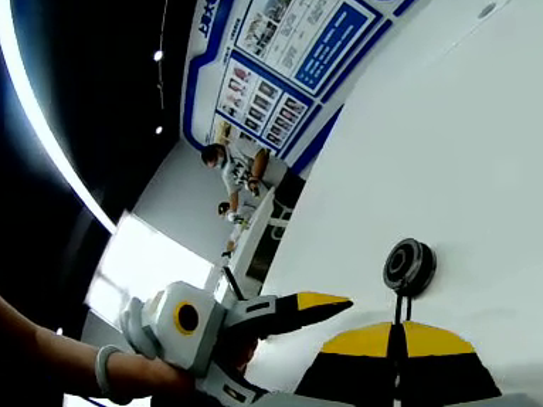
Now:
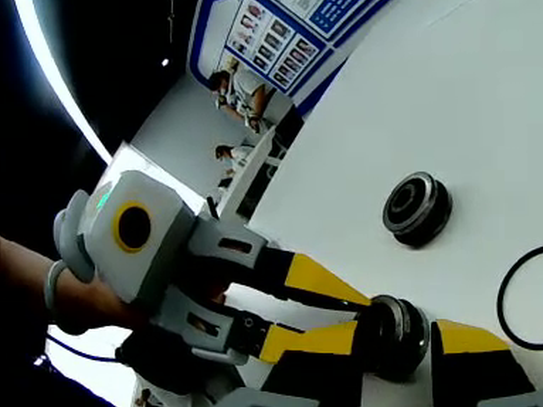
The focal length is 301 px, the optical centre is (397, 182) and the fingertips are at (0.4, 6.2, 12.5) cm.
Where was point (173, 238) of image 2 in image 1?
[212, 324]
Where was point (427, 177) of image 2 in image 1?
[414, 242]
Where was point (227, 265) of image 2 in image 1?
[256, 321]
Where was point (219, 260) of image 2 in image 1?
[249, 320]
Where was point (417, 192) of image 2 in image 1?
[407, 255]
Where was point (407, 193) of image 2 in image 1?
[400, 257]
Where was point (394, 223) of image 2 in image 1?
[392, 281]
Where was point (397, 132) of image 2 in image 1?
[389, 198]
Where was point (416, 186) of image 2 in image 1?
[406, 251]
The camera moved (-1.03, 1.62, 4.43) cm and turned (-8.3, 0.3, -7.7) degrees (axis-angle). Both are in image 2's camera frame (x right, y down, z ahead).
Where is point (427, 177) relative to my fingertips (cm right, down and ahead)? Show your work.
In image 1: (414, 242)
Lens distortion: small
With the camera's turn undone = (414, 242) rotated by (8.3, -0.3, 7.7) degrees = (407, 199)
Parallax in y = 199 - 177 = 22 px
Pixels from centre = 199 - 182 = 17 px
Depth = (focal length · move down - pixels from centre · move ahead) / parallax = (301 · 1.62 - 17 · 4.43) / 22 = (487.62 - 75.31) / 22 = 412.31 / 22 = 18.7 cm
Right of the camera = (x - centre x) · depth / focal length = (427 - 397) · 18.7 / 301 = 1.9 cm
Down from the camera = (y - centre y) · depth / focal length = (177 - 182) · 18.7 / 301 = -0.3 cm
Offset = (right, down, depth) - fingertips = (1.9, -0.3, 18.7) - (0.4, 6.2, 12.5) = (1.5, -6.5, 6.2) cm
Would closing now pinch that exact spot? no
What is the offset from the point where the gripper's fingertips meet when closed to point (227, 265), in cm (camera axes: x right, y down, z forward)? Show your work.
In image 1: (256, 321)
Lens distortion: too large to triangulate
Estimated depth ≈ 15.3 cm
Right of the camera ≈ -10.0 cm
Down from the camera ≈ 5.0 cm
Offset = (right, down, depth) - fingertips = (-10.0, 5.0, 15.3) - (0.4, 6.2, 12.5) = (-10.4, -1.2, 2.8) cm
Would closing now pinch that exact spot? no
